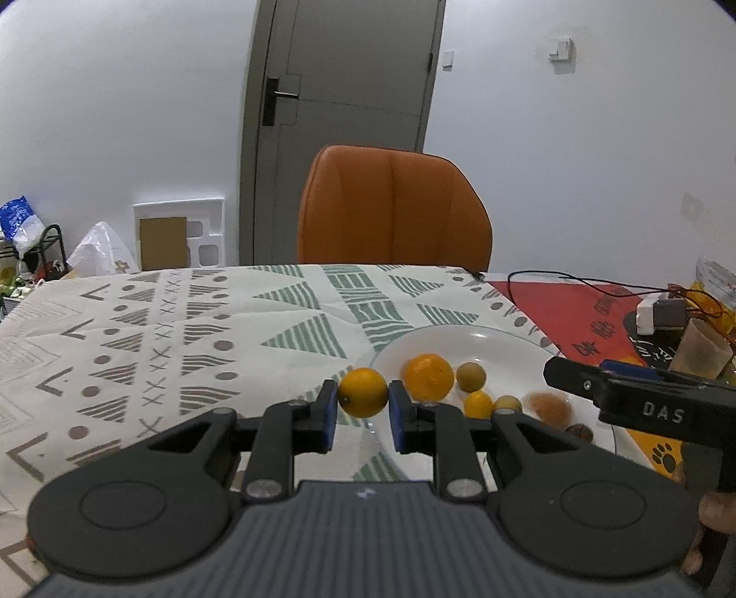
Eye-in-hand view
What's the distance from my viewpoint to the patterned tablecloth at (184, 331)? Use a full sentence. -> The distance from the camera to the patterned tablecloth at (184, 331) is 30.3 cm.
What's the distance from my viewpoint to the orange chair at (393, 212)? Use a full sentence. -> The distance from the camera to the orange chair at (393, 212) is 75.7 cm.
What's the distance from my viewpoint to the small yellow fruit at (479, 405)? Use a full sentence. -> The distance from the camera to the small yellow fruit at (479, 405) is 24.6 cm.
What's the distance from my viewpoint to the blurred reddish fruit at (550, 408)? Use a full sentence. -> The distance from the camera to the blurred reddish fruit at (550, 408) is 23.5 cm.
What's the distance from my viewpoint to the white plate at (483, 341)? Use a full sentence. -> The distance from the camera to the white plate at (483, 341) is 30.6 cm.
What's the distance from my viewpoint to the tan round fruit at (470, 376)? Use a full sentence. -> The distance from the camera to the tan round fruit at (470, 376) is 27.6 cm.
